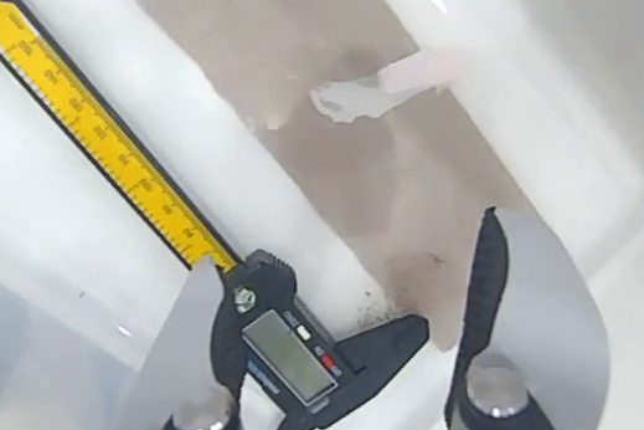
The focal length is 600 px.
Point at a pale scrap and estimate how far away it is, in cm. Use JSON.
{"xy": [382, 88], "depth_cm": 19.4}
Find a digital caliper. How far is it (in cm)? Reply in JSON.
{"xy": [295, 356], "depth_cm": 21.1}
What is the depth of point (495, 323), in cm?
10.0
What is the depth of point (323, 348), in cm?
21.2
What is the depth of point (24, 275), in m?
0.199
